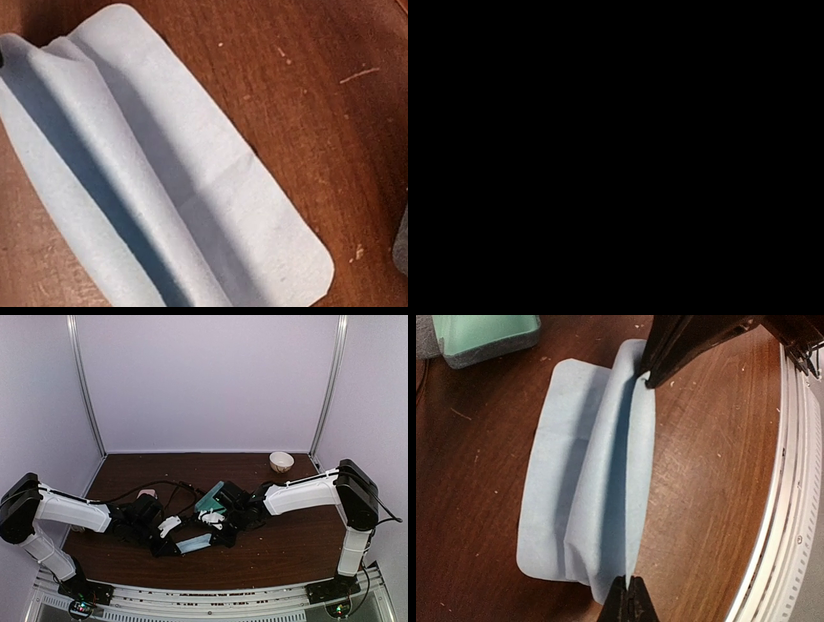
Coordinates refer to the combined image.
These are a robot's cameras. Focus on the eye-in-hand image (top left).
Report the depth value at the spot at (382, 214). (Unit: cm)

about 11.7cm

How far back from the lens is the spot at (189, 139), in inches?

about 4.9in

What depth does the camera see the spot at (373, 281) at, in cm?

about 11.4cm

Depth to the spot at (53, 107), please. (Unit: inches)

about 4.3in

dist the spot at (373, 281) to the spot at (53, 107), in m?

about 0.126m

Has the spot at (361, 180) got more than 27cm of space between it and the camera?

no

